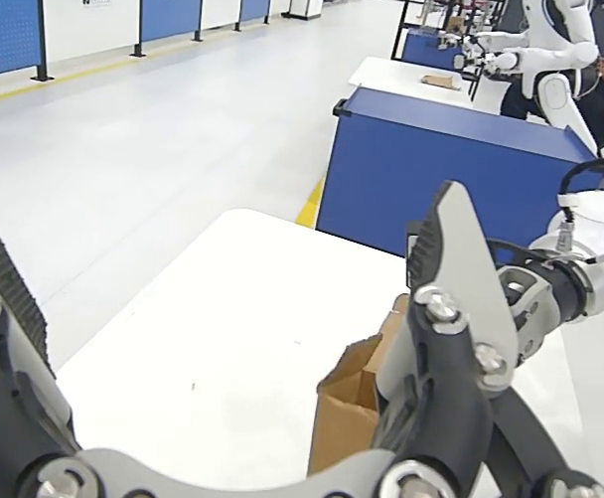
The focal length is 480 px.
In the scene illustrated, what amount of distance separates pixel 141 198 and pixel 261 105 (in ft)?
6.12

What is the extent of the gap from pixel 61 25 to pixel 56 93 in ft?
2.28

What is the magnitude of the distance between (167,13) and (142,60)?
0.79 meters

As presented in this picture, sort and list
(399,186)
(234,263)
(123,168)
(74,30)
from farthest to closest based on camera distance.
1. (74,30)
2. (123,168)
3. (399,186)
4. (234,263)

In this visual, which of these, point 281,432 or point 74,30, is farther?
point 74,30

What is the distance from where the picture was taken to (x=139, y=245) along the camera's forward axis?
1.91 m

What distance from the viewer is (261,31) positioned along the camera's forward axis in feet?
22.86

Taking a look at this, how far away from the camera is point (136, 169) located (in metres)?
2.46

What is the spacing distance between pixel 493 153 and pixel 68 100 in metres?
3.01

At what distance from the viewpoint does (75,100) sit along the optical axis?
3170mm

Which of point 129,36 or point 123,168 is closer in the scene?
point 123,168

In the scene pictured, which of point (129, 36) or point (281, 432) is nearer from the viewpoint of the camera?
point (281, 432)

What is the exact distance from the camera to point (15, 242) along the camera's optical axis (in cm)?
175.8

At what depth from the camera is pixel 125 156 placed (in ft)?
8.46

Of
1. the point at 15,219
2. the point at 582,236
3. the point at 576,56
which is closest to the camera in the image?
the point at 582,236

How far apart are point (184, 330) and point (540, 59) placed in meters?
2.22

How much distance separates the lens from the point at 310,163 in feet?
9.67

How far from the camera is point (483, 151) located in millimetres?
1186

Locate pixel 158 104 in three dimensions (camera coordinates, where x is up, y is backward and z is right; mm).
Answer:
(1075, -3392, -1072)

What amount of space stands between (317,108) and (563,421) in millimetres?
3553

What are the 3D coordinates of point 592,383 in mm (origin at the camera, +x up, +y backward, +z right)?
(-443, -1752, 966)

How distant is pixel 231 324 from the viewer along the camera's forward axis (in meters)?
0.68

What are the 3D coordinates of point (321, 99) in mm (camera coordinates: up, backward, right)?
(1328, -4202, 183)
